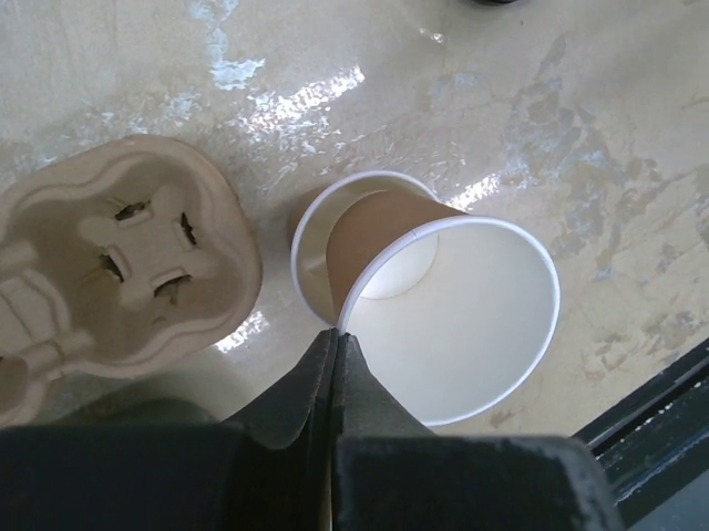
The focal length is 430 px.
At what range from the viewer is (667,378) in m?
0.440

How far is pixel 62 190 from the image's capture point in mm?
186

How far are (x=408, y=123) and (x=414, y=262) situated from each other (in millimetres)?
129

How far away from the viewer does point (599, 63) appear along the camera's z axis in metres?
0.332

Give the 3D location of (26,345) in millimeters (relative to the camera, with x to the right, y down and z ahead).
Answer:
(-153, 35, 195)

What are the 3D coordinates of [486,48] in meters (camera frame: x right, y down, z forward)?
(0.089, -0.157, 0.305)

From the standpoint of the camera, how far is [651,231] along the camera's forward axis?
38.7 cm

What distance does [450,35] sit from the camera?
0.296 metres

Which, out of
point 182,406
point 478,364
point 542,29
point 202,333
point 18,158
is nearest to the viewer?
point 478,364

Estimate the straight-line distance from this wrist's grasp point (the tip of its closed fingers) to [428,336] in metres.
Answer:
0.067

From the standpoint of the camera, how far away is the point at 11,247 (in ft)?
0.623

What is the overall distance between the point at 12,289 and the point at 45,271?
0.014 metres

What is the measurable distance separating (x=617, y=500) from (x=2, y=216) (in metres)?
0.567

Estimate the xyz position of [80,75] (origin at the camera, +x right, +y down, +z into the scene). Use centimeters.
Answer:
(-16.1, -11.0, 24.4)

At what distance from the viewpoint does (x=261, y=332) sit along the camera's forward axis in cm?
30.9

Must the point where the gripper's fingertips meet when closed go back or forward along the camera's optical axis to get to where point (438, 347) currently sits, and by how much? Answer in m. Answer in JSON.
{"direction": "forward", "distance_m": 0.048}

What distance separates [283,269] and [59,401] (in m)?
0.169

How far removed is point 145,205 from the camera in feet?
0.757

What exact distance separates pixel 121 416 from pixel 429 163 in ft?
0.891

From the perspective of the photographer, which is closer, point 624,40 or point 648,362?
point 624,40

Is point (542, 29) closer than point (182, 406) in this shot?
No

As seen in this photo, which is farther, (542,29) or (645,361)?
(645,361)

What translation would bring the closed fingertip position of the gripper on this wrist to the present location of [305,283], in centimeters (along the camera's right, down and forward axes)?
(-2.1, -1.7, 7.9)

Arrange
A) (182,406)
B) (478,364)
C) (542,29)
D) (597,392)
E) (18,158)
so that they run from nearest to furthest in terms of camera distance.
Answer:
1. (478,364)
2. (18,158)
3. (182,406)
4. (542,29)
5. (597,392)

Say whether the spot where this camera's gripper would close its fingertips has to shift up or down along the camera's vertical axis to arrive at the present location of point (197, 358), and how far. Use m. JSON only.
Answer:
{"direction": "down", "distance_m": 0.039}

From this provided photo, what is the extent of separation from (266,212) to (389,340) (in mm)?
138

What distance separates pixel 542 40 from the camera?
31.5 cm
